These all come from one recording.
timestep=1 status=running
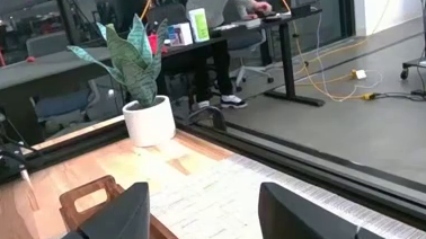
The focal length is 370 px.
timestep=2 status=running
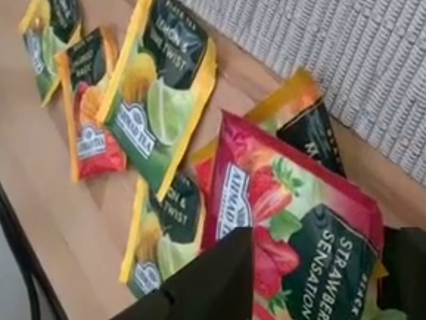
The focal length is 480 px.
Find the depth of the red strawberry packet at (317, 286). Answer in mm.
Estimated at 139 mm.

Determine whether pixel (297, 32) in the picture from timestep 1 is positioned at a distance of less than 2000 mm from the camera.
No.

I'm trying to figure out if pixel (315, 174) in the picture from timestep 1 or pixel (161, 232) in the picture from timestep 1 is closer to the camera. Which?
Pixel (161, 232) in the picture from timestep 1, it seems.

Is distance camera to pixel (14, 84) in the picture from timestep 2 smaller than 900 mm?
Yes.

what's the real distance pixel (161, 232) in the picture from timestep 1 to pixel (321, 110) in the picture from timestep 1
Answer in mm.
Around 2881 mm.

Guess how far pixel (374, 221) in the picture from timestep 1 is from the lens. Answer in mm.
It's 381 mm away.

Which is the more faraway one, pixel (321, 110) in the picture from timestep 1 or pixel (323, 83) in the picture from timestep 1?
The farther one is pixel (323, 83) in the picture from timestep 1.

